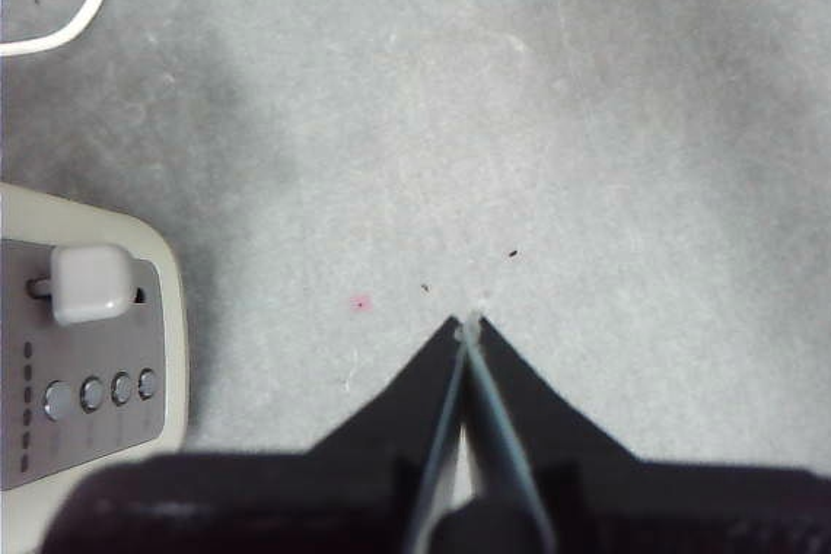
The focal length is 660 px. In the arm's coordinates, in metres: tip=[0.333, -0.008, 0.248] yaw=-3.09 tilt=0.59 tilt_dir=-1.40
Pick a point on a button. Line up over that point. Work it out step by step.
Button: pixel (92, 280)
Going straight down, the gripper lands at: (507, 341)
Error right in the image ~ -0.145 m
Error up in the image ~ 0.019 m
Image right, in the arm's axes = (cos(yaw), sin(yaw)) = (cos(-3.09), sin(-3.09)) = (-0.999, -0.052)
Image up, in the arm's axes = (-sin(yaw), cos(yaw)) = (0.052, -0.999)
Move = error right * image right + error up * image up = -0.145 * (-0.999, -0.052) + 0.019 * (0.052, -0.999) = (0.146, -0.011) m
Goal = tip + move = (0.333, -0.008) + (0.146, -0.011) = (0.479, -0.019) m
Length of the move = sqrt(0.146**2 + (-0.011)**2) = 0.146 m
Lined up already (within 0.02 m)? 0.146 >= 0.02, so no
